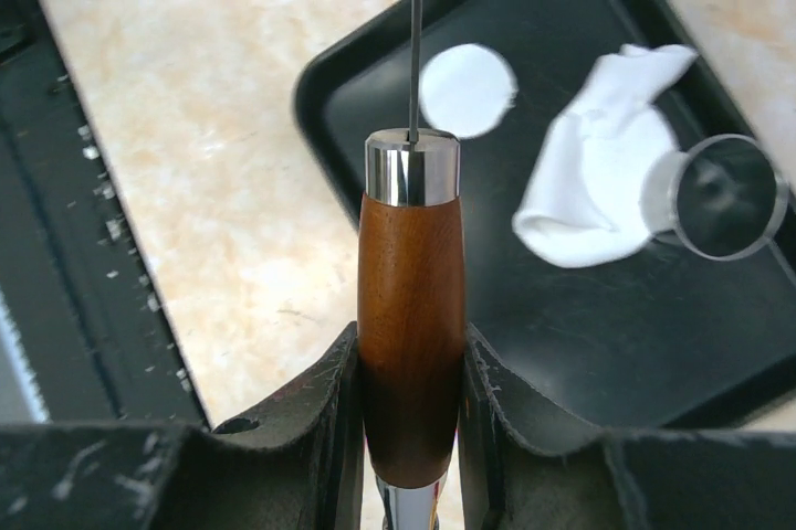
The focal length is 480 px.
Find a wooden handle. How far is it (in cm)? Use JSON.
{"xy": [412, 311], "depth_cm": 10.2}
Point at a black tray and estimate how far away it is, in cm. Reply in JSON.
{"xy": [670, 339], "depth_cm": 31.3}
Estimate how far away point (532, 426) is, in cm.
7.5
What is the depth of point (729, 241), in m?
0.289
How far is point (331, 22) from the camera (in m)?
0.342
